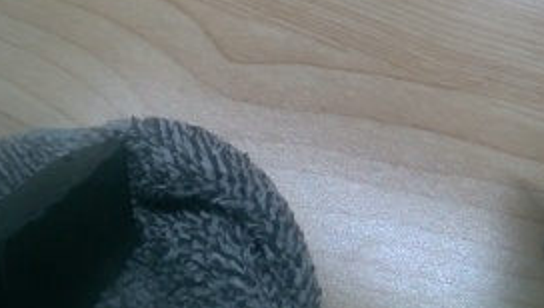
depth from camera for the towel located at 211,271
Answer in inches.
Around 3.1 inches
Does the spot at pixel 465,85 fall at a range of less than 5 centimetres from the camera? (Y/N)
N
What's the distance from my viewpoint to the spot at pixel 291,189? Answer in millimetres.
Around 103 millimetres
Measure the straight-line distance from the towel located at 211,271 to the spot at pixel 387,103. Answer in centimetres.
Around 6.1 centimetres
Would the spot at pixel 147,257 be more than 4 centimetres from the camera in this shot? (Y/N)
Y
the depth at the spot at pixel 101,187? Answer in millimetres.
Around 75 millimetres
